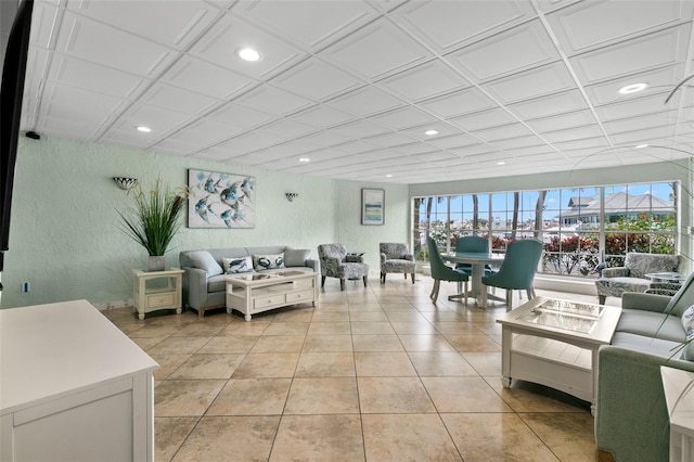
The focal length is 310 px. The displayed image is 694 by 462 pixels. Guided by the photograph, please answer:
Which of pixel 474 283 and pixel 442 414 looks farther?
pixel 474 283

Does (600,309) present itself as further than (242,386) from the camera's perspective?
Yes

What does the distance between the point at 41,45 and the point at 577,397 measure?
413 cm

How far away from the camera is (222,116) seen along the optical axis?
3.14 m

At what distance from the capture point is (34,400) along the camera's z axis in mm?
743

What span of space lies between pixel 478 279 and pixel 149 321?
469 cm

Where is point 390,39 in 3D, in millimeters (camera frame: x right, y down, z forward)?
(263, -1146, 1842)

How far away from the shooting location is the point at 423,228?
27.1 feet

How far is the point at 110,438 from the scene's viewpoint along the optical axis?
0.89 metres

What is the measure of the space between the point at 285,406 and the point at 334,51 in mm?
2344

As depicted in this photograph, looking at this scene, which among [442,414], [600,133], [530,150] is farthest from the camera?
[530,150]

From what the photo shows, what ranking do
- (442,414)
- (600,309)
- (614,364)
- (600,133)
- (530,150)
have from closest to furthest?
(614,364), (442,414), (600,309), (600,133), (530,150)

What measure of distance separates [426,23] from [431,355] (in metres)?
2.63

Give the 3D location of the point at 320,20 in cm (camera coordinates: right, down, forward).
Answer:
(-15, -115, 168)

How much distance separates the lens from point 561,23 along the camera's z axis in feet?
5.50

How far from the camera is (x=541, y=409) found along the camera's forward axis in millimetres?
2051

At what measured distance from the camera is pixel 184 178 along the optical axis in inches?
195

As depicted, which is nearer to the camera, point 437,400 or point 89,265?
point 437,400

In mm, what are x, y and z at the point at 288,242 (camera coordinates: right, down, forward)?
(-1220, 239, 6465)

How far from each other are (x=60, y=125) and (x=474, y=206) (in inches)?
293

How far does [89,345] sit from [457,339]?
10.3ft

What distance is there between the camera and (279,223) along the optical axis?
6.27m

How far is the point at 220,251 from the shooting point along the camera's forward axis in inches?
199
